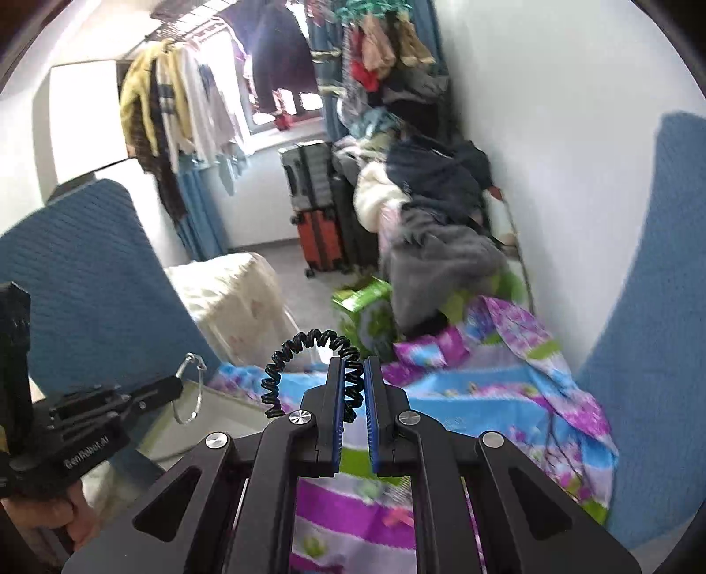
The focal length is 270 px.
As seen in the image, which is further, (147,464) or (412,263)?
(412,263)

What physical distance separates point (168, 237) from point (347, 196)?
5.445 ft

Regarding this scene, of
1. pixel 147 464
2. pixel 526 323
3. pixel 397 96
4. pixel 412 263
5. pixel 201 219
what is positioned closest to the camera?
pixel 147 464

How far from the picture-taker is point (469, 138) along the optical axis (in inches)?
41.69

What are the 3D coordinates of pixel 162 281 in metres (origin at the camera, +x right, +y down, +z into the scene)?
(-0.365, -0.026, 0.433)

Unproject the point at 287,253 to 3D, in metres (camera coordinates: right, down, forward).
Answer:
(-0.537, -0.349, 2.227)

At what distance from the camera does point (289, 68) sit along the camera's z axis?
2.989 feet

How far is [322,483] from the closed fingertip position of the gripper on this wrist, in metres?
0.322

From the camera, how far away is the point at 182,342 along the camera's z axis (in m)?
0.466

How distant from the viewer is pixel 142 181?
1.637 metres

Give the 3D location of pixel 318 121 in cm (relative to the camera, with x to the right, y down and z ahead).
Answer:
(-23.4, -126.5, 168.5)

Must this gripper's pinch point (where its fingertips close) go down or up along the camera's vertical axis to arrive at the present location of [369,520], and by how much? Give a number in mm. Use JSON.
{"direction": "down", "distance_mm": 259}

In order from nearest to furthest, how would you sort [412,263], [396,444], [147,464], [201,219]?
[396,444] < [147,464] < [412,263] < [201,219]

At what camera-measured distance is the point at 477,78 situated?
72.0 centimetres

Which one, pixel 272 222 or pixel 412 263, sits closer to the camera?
pixel 412 263

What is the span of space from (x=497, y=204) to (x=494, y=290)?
35.9cm

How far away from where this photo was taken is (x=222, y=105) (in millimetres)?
1065

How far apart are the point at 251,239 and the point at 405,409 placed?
8.406 ft

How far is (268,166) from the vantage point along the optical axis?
77.55 inches

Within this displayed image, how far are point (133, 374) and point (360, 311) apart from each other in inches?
25.19

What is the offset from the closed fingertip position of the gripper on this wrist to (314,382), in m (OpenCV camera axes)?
(-0.073, 0.136, 0.383)

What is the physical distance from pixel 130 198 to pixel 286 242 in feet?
6.729

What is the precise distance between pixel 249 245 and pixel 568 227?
2.476m

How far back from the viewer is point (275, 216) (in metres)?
2.251

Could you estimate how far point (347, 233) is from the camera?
1515mm

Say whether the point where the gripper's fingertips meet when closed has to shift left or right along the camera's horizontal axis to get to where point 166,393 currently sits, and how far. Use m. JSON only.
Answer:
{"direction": "left", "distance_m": 0.130}

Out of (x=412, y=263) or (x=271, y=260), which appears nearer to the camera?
(x=412, y=263)
